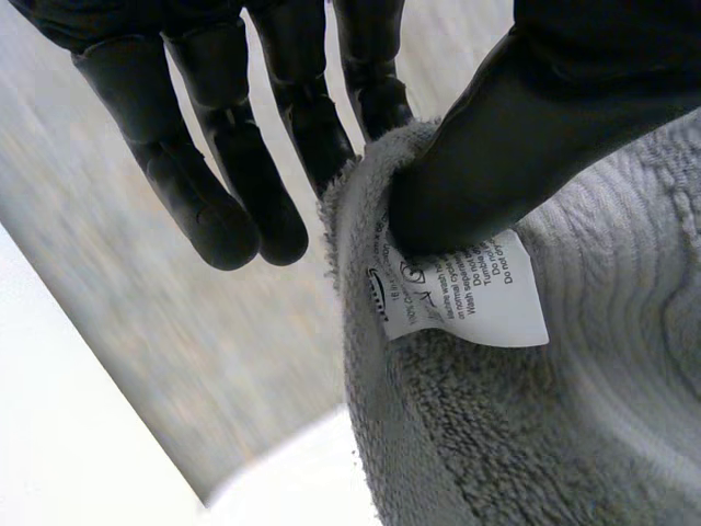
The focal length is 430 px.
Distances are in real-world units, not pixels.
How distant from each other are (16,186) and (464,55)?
2.078 feet

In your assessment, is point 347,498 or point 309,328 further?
point 309,328

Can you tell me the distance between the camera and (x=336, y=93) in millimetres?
601

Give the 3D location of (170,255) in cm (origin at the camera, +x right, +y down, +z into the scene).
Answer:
(-24.7, -1.5, 58.5)

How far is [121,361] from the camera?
589 millimetres

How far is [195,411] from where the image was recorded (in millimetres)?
615

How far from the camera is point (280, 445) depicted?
2.095 feet

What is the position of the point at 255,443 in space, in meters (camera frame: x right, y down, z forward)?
(-0.142, 0.262, 0.634)

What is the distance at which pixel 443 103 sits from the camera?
0.626 m

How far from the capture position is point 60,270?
1.852 ft

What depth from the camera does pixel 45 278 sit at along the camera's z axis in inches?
22.15

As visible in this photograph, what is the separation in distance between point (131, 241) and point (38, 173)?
0.141 metres

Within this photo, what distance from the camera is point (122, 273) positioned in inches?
22.71

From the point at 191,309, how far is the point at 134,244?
0.115 meters

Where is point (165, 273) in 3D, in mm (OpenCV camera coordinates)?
(-254, 9, 587)

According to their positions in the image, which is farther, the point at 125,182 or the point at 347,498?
the point at 125,182

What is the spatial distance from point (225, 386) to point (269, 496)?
163 mm

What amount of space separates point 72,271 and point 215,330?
7.90 inches

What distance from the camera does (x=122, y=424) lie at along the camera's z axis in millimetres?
554

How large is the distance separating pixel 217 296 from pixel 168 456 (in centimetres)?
23.7
